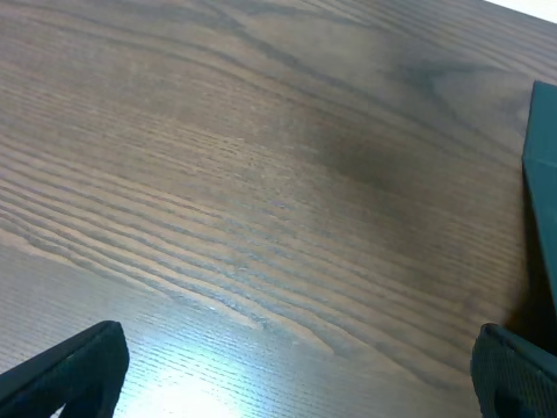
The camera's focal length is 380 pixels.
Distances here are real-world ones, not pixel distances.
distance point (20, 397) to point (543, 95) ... 42 cm
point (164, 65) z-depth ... 34 cm
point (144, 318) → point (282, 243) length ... 13 cm
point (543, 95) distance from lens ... 33 cm
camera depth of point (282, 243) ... 31 cm
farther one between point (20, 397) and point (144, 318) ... point (144, 318)
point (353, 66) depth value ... 34 cm
